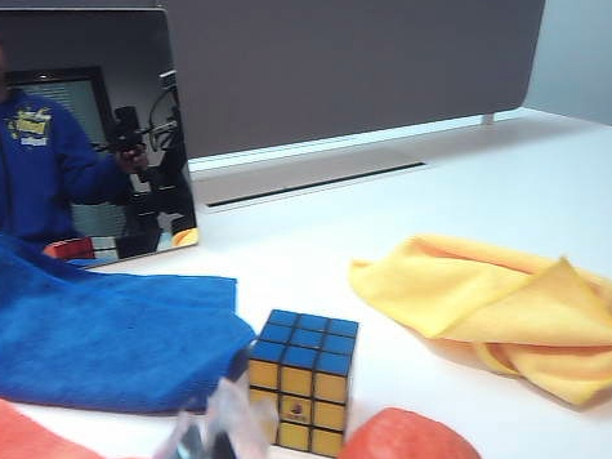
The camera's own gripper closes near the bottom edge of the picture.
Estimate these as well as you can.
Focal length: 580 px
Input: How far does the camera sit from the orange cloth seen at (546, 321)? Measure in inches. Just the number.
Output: 15.8
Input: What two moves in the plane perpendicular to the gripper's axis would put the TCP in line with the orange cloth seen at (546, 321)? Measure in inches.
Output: right by 8.0, down by 7.0
